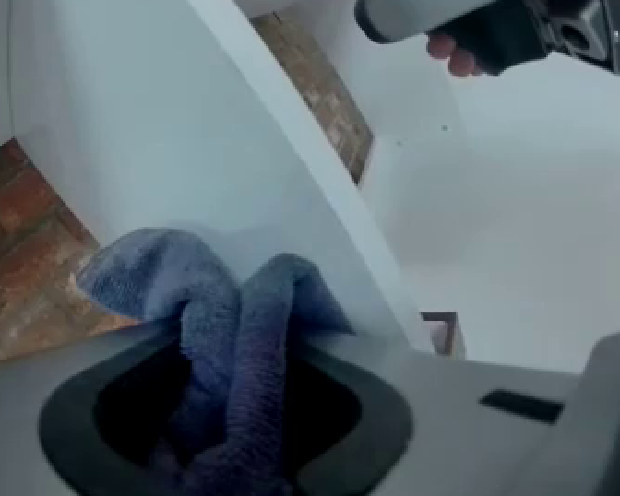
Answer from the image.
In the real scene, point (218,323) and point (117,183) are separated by 3.1 in, point to point.
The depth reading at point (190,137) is 2.6 in.
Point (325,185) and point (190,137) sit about 1.5 in from each other.
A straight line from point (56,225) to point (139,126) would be 10.3 in long.
